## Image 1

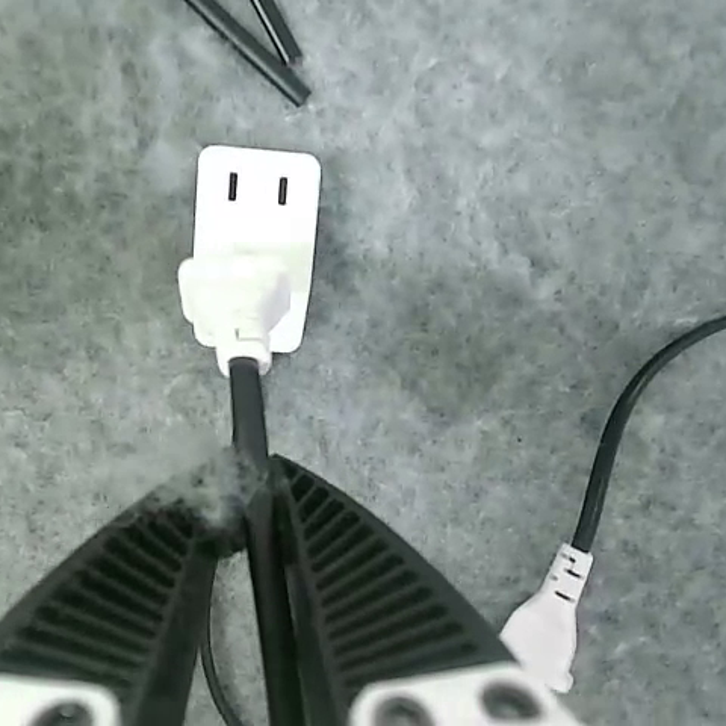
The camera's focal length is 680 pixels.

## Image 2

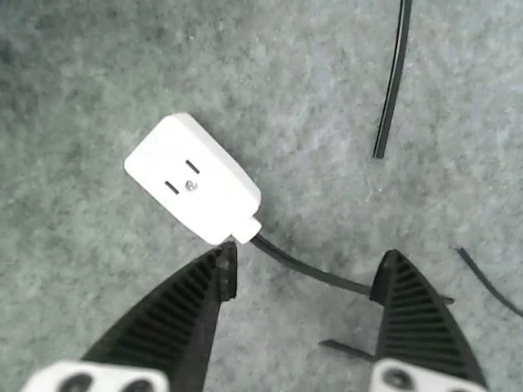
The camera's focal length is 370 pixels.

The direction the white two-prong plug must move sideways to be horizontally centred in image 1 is right.
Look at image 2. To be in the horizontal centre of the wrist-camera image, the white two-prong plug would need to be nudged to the right.
